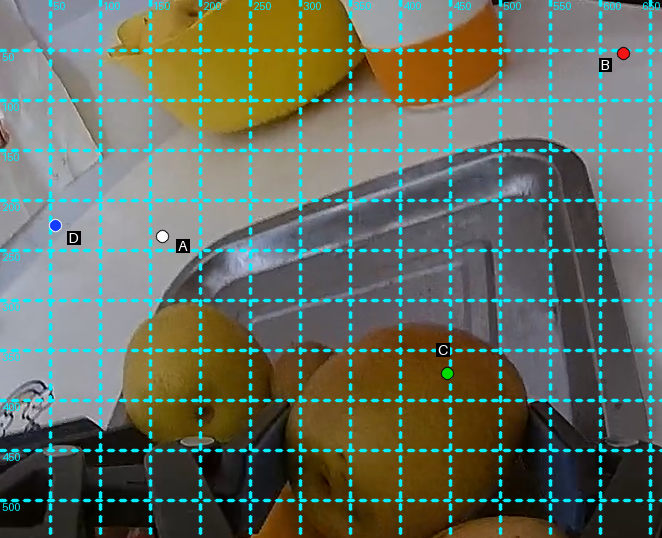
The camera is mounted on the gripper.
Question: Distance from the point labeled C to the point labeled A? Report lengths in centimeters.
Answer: 28.6 cm

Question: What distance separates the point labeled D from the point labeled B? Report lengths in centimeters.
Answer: It comes to 40.3 cm.

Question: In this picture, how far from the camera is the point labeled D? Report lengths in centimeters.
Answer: 44.5 cm.

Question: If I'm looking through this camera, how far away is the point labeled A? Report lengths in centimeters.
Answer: 36.8 cm or so.

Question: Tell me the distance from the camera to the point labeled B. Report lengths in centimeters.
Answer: It's about 28.9 cm away.

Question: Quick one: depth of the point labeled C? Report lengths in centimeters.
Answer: Close to 11.3 cm.

